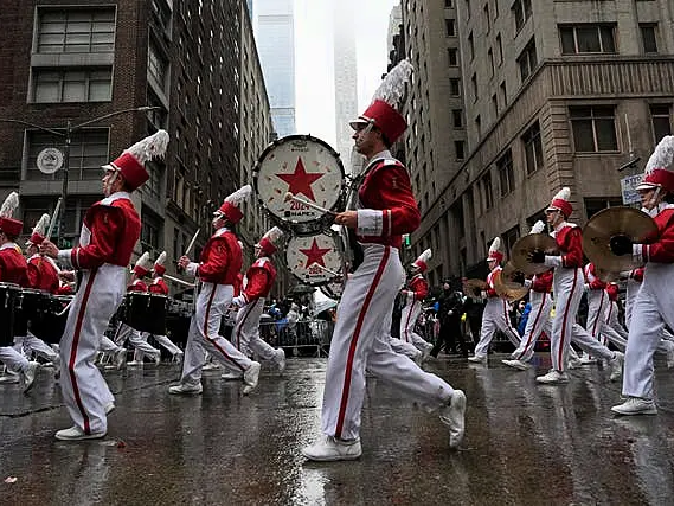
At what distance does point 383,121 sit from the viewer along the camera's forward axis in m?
3.64

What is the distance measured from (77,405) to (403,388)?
7.63ft

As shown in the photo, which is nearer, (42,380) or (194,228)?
(42,380)

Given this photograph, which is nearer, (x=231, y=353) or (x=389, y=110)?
(x=389, y=110)

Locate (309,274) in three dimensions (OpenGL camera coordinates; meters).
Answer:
(-0.42, -0.33, -8.62)

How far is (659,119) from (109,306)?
22.8 metres

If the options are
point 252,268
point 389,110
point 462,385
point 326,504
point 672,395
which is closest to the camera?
point 326,504

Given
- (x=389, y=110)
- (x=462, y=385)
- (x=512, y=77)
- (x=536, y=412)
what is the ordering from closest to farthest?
(x=389, y=110), (x=536, y=412), (x=462, y=385), (x=512, y=77)

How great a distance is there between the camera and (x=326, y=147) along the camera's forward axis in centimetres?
615

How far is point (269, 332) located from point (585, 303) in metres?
9.00

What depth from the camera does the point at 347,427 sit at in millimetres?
3249

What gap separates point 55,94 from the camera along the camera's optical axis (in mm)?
27586

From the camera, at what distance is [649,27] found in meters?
22.1

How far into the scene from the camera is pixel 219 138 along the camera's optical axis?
1849 inches

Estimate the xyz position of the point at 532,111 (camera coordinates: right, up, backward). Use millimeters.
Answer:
(7943, 5726, -22610)

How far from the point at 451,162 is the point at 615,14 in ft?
57.6

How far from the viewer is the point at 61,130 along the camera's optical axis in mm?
25961

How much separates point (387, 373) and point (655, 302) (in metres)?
2.62

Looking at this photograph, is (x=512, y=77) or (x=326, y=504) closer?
(x=326, y=504)

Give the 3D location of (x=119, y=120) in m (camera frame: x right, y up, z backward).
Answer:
(-10.39, 6.33, -26.82)

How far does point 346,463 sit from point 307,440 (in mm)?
737

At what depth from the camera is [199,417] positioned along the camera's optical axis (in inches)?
192

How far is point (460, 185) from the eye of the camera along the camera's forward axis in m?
33.8
